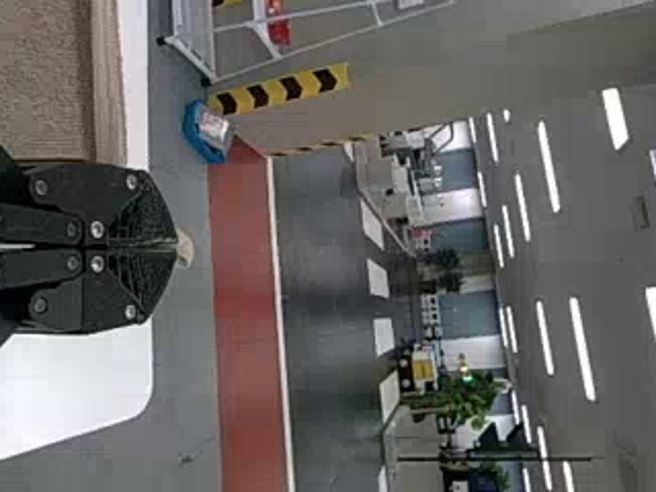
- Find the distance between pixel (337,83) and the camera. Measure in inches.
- Roughly 90 in from the viewpoint.
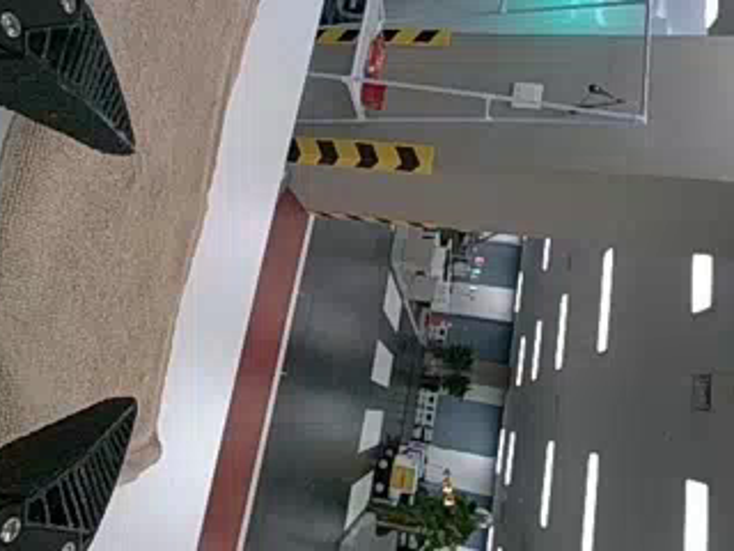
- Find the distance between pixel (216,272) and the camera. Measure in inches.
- Roughly 17 in from the viewpoint.
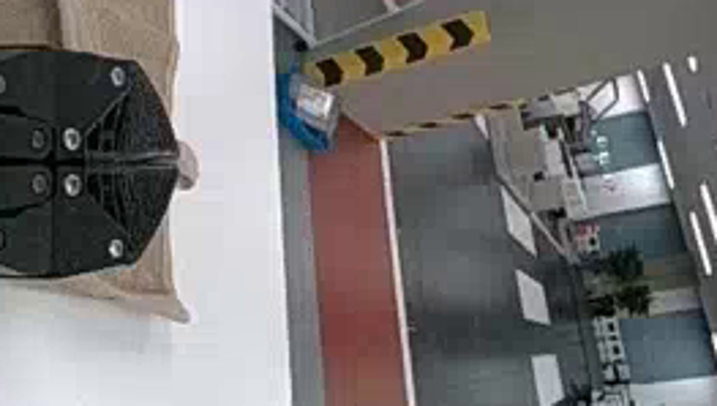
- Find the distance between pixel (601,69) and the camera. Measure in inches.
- Roughly 102 in from the viewpoint.
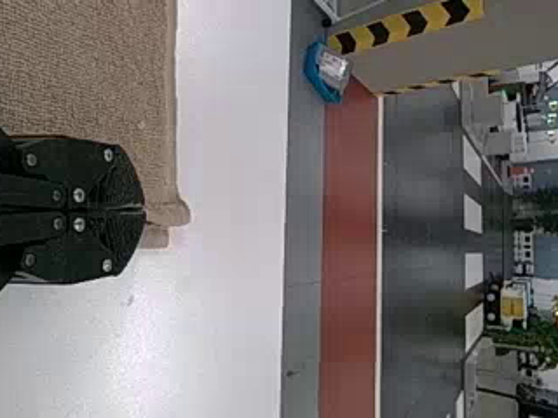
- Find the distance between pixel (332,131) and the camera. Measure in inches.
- Roughly 88 in from the viewpoint.
